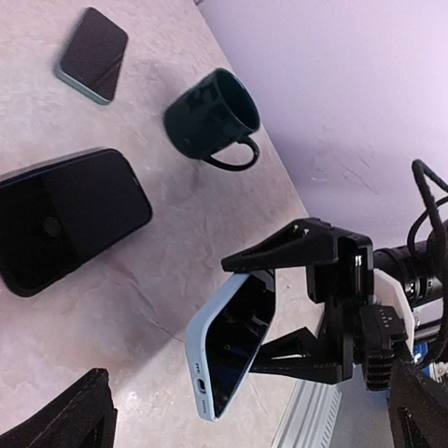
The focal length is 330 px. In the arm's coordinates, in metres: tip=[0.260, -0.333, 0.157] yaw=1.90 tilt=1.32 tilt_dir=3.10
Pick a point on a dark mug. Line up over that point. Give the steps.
Dark mug: pixel (215, 116)
Spot straight below the gripper: (55, 397)
Gap right in the picture ≈ 0.054 m
Gap up in the picture ≈ 0.284 m
Picture right, in the arm's axes = (cos(yaw), sin(yaw)) = (cos(1.90), sin(1.90)) = (-0.323, 0.946)
Picture up, in the arm's axes = (-sin(yaw), cos(yaw)) = (-0.946, -0.323)
Move = gap right * picture right + gap up * picture up = 0.054 * (-0.323, 0.946) + 0.284 * (-0.946, -0.323) = (-0.286, -0.041) m
Target = tip + move = (0.260, -0.333) + (-0.286, -0.041) = (-0.026, -0.374) m
Length of the move = sqrt((-0.286)^2 + (-0.041)^2) = 0.289 m
Lined up before moving (within 0.02 m)? 0.289 >= 0.02, so no
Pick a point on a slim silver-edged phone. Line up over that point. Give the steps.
Slim silver-edged phone: pixel (89, 64)
Spot straight below the gripper: (55, 397)
Gap right in the picture ≈ -0.082 m (measured parallel to the ground, though from here the point appears right of the landing spot)
Gap up in the picture ≈ 0.282 m
Picture right, in the arm's axes = (cos(yaw), sin(yaw)) = (cos(1.90), sin(1.90)) = (-0.323, 0.946)
Picture up, in the arm's axes = (-sin(yaw), cos(yaw)) = (-0.946, -0.323)
Move = gap right * picture right + gap up * picture up = -0.082 * (-0.323, 0.946) + 0.282 * (-0.946, -0.323) = (-0.240, -0.169) m
Target = tip + move = (0.260, -0.333) + (-0.240, -0.169) = (0.020, -0.502) m
Length of the move = sqrt((-0.240)^2 + (-0.169)^2) = 0.294 m
Lined up before moving (within 0.02 m)? 0.294 >= 0.02, so no
